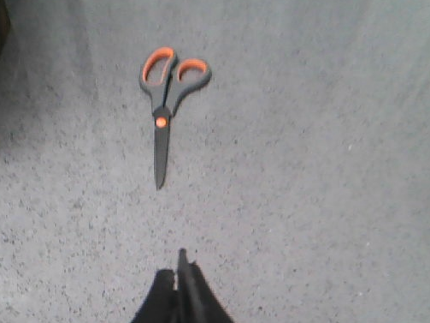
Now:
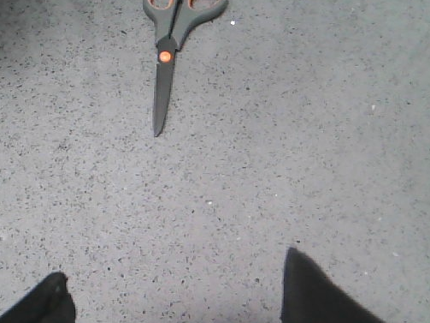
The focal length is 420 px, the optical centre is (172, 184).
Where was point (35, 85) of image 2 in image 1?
[51, 156]
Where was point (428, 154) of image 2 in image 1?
[405, 183]
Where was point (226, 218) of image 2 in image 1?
[226, 254]
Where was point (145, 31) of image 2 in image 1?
[143, 103]
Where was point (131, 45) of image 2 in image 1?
[131, 116]
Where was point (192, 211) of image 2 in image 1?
[196, 250]
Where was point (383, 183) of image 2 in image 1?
[367, 212]
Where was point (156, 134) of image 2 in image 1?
[158, 188]
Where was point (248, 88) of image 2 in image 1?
[236, 142]
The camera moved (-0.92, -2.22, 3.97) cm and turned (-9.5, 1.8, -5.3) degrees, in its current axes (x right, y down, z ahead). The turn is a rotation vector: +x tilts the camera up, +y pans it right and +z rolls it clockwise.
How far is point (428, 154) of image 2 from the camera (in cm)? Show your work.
Same point in image 1: (405, 183)
Lens distortion: small
With the camera's turn undone = (405, 183) rotated by (9.5, -1.8, 5.3) degrees = (393, 134)
Disparity in x = 393 − 428 = -35 px
Pixels from centre = 393 − 172 = 221 px
Depth = (focal length × move right − pixels from centre × move ahead) ÷ disparity = (420 × (-0.92) − 221 × 3.97) ÷ (-35) = (-386.4 − 877.37) ÷ (-35) = -1263.77 ÷ (-35) = 36.1 cm
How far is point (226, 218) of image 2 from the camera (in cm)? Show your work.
Same point in image 1: (226, 254)
Lens distortion: small
With the camera's turn undone = (226, 254) rotated by (9.5, -1.8, 5.3) degrees = (209, 188)
Disparity in y = 188 − 218 = -30 px
Pixels from centre = 188 − 184 = 4 px
Depth = (focal length × move down − pixels from centre × move ahead) ÷ disparity = (420 × (-2.22) − 4 × 3.97) ÷ (-30) = (-932.4 − 15.88) ÷ (-30) = -948.28 ÷ (-30) = 31.6 cm
